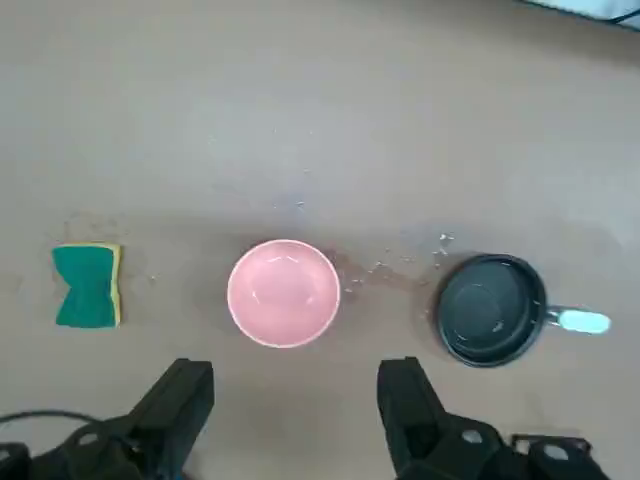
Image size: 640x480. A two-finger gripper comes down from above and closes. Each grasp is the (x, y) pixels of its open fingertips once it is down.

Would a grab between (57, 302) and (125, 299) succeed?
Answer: Yes

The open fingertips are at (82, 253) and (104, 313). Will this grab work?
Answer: No

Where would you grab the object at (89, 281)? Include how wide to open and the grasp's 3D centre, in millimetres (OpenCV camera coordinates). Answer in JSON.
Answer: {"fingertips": [[59, 282], [127, 284]], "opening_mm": 81, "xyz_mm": [-290, 50, 485]}

